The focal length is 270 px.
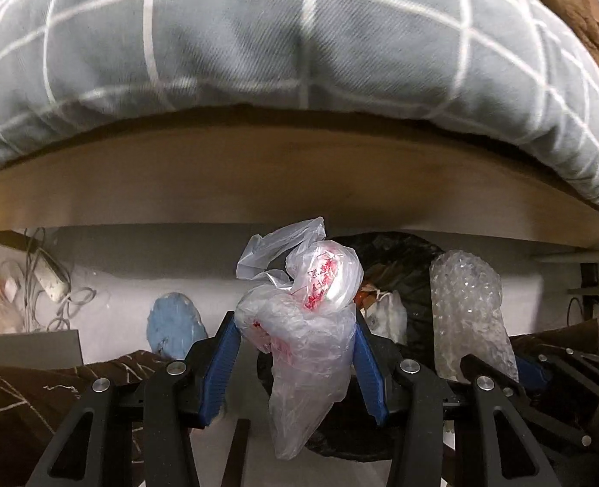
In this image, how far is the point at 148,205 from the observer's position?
210 millimetres

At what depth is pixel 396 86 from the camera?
0.068 m

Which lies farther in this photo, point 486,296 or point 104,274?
point 104,274

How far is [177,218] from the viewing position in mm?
252

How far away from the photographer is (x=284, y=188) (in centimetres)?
19.0

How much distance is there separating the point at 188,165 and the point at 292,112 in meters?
0.075

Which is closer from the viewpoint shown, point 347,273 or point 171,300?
point 347,273

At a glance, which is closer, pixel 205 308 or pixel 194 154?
pixel 194 154

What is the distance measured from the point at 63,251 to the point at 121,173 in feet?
1.857

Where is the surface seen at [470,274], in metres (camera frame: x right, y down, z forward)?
(0.130, 0.022, 0.170)

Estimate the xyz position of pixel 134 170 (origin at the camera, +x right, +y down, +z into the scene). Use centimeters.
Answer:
(-10.8, -5.0, 14.6)

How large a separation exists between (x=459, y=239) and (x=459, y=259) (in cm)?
47.7

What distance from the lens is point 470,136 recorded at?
12.5 cm

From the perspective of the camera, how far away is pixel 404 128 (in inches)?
4.85

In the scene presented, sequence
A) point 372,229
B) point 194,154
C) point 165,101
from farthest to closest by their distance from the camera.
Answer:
point 372,229 → point 194,154 → point 165,101

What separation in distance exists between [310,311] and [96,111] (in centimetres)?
11.6

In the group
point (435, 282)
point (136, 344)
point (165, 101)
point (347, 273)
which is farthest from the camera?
point (136, 344)

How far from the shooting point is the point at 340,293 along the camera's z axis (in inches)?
4.02

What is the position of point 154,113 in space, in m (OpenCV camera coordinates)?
(-0.055, -0.051, 0.082)

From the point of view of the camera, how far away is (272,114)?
114 millimetres

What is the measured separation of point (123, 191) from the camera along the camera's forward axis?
17.5 centimetres

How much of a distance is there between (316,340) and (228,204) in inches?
6.24

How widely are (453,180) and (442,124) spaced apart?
0.095 m
